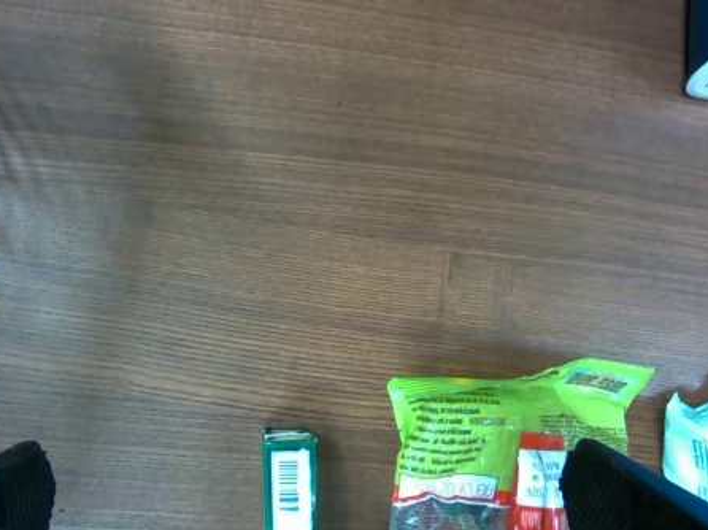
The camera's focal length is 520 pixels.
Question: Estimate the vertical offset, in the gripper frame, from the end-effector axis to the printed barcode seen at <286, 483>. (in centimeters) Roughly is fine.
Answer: down by 11 cm

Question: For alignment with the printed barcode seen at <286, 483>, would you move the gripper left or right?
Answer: left

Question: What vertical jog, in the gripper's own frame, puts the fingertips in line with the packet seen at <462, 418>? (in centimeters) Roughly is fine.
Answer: down by 9 cm

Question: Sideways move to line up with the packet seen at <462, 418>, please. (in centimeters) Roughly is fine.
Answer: right by 7 cm

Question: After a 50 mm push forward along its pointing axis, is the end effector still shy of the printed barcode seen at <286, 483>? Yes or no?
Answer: yes

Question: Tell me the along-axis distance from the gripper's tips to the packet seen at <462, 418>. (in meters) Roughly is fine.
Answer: 0.12 m

